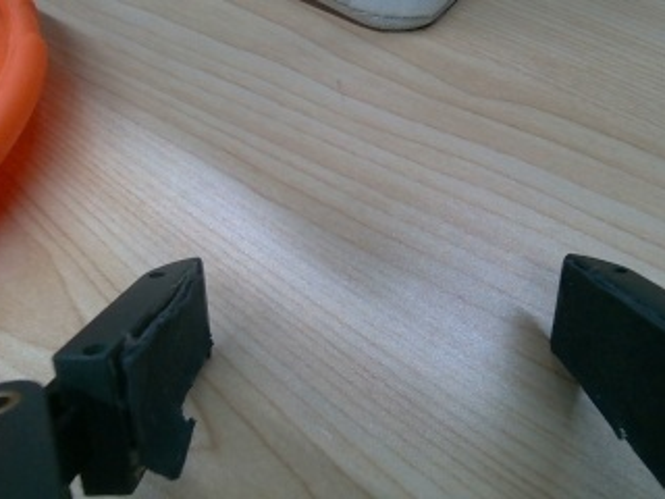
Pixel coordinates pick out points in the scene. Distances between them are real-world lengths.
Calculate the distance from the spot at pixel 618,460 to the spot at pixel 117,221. 129 mm.
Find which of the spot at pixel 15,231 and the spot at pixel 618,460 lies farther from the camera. The spot at pixel 15,231.
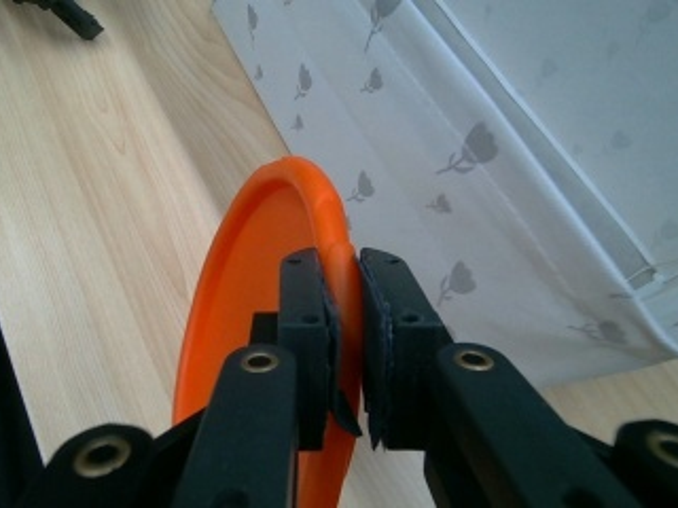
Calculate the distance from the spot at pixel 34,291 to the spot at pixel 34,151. 126 mm.
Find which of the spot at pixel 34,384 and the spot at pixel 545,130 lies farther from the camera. The spot at pixel 545,130.
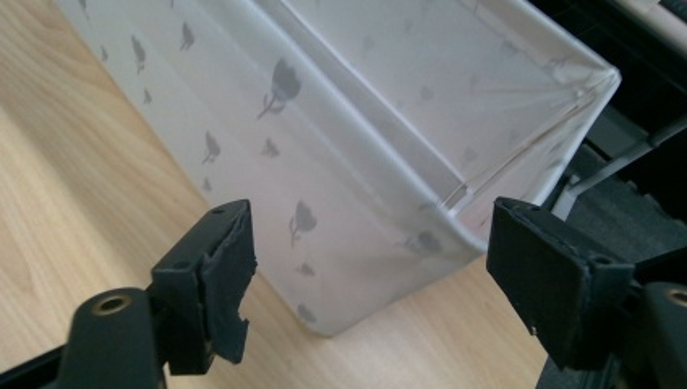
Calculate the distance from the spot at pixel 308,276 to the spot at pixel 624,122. 1663 mm.
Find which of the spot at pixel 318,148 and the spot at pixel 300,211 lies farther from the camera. The spot at pixel 300,211.
